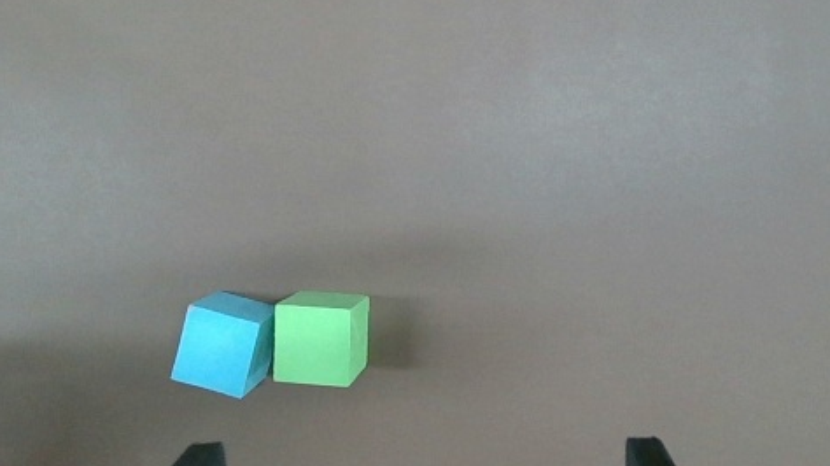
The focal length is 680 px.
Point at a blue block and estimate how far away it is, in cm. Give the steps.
Position in the image: (225, 345)
Opposite edges: (215, 391), (239, 294)
Size in the image = sqrt((239 - 215)**2 + (391 - 294)**2) = 100 px
Physical size ~ 8.1 cm
Distance = focal length * physical size / size in the image = 680 * 8.1 / 100 = 55.1 cm
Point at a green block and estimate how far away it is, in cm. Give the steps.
Position in the image: (323, 340)
Opposite edges: (319, 386), (323, 293)
Size in the image = sqrt((323 - 319)**2 + (386 - 293)**2) = 93 px
Physical size ~ 7.2 cm
Distance = focal length * physical size / size in the image = 680 * 7.2 / 93 = 52.6 cm
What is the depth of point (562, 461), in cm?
57.4
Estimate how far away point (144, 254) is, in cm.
58.2
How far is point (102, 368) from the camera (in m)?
0.59
